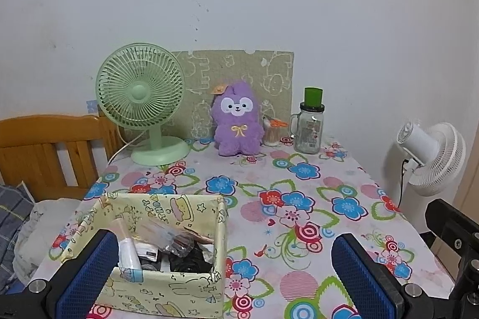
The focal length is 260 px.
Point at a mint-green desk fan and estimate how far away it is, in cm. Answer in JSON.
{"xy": [140, 80], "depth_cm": 54.2}
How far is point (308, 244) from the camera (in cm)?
40.6
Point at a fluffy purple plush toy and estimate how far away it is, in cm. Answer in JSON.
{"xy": [240, 131], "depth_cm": 69.9}
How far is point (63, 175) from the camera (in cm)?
88.3
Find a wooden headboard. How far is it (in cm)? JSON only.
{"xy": [21, 144], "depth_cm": 78.9}
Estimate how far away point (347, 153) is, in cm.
72.2
